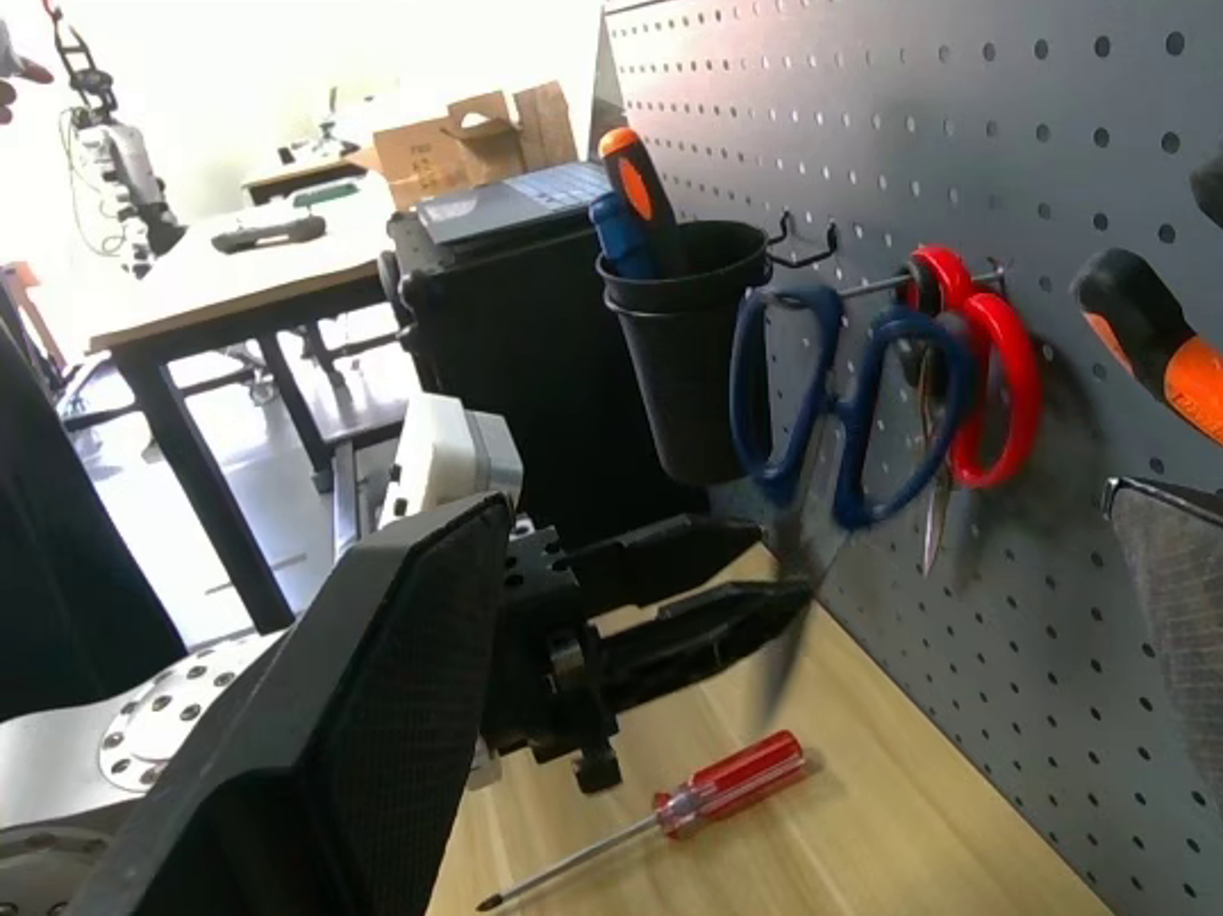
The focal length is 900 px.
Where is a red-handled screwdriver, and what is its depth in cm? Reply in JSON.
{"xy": [730, 785], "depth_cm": 46.4}
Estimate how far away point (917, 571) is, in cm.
45.9
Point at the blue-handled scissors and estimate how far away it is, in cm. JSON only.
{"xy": [901, 323], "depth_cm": 32.7}
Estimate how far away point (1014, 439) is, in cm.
32.6
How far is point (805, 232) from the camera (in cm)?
45.9
